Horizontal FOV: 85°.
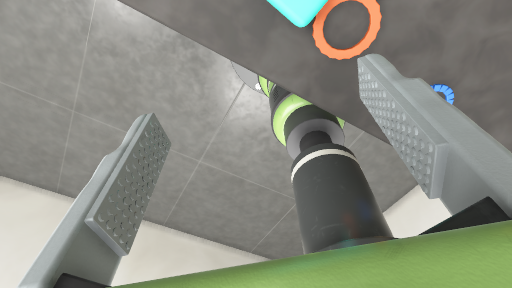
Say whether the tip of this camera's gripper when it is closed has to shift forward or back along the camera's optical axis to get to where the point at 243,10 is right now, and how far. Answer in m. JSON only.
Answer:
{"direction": "forward", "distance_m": 0.153}

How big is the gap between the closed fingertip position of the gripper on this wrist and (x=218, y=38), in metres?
0.201

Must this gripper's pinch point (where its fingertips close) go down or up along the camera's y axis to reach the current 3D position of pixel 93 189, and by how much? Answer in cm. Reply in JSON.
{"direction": "down", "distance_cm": 3.7}

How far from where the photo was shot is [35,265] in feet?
0.262

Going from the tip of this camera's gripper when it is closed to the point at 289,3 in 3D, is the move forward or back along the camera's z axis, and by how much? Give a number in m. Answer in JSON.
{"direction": "forward", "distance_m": 0.127}

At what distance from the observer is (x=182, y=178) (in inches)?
57.91

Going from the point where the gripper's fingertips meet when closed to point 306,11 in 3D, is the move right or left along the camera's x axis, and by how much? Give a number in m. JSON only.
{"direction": "right", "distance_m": 0.050}

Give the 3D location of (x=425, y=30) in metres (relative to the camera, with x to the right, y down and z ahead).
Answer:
(0.190, -0.127, 0.313)

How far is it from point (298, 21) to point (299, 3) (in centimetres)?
1.7

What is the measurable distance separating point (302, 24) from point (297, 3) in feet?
0.069

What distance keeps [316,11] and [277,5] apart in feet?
0.130

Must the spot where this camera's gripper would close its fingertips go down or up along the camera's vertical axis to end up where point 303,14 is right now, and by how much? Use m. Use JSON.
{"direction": "up", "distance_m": 0.109}

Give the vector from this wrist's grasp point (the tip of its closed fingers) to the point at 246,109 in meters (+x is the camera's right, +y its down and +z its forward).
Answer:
(-0.042, -0.132, 1.088)

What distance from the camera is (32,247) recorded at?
1.286 metres

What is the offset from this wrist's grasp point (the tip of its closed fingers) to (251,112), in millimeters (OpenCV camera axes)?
(-20, -120, 1097)

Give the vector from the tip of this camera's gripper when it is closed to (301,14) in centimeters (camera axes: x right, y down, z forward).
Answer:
(4.6, -10.9, 13.3)

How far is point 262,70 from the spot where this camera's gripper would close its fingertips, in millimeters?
205

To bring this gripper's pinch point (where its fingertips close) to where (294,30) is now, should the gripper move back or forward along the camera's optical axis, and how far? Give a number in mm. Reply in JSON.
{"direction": "forward", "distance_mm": 166}

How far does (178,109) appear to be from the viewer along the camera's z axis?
4.029ft

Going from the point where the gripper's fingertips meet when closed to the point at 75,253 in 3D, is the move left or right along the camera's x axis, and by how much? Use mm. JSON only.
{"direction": "left", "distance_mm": 55}
